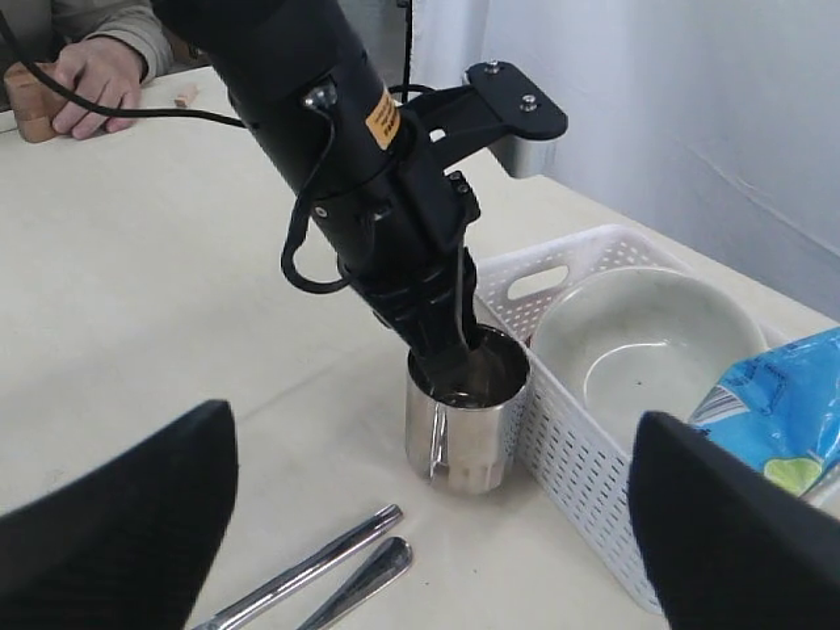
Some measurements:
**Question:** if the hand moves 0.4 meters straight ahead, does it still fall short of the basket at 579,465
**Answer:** nope

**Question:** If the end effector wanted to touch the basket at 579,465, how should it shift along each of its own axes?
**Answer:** right 0.086 meters, then down 0.136 meters, then forward 0.190 meters

